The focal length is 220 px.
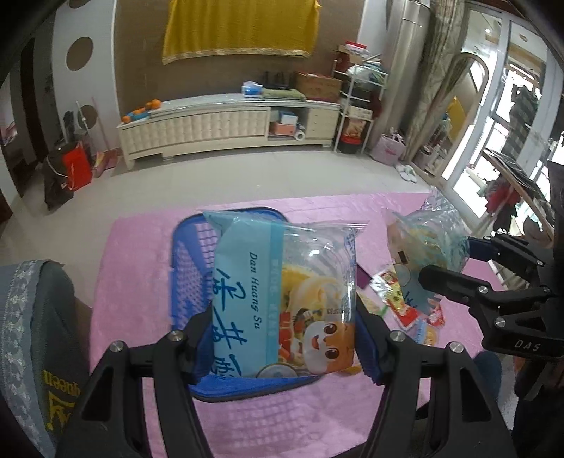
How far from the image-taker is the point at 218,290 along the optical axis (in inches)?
3.58

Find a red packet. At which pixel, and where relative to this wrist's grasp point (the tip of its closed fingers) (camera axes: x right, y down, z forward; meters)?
(398,303), offset (0.234, 0.106, 0.255)

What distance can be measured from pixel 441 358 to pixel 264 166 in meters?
1.46

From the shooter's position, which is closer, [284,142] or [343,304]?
[343,304]

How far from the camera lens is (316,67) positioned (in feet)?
4.51

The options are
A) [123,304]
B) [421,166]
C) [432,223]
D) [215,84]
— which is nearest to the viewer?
[432,223]

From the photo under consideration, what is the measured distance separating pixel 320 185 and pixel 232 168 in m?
0.58

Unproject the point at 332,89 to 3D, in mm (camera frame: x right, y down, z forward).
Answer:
(363, -1105, 1348)

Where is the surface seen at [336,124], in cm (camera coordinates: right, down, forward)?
(41.3, -88.7, 155.0)

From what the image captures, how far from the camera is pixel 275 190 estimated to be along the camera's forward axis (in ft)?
4.13

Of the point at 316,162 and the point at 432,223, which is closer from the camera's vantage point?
the point at 432,223

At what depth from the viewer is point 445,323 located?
360 millimetres

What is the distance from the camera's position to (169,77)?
1114 mm

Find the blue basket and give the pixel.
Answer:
(190, 254)

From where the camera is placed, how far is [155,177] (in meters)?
1.21

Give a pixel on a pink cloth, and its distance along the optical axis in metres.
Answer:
(141, 275), 0.353 metres

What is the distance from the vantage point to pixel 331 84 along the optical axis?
1311mm

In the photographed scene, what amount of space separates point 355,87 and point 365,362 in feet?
5.73

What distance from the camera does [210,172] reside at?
1.29m

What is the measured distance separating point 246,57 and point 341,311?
1770 mm

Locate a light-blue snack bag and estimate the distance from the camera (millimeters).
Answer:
(282,292), 95 millimeters
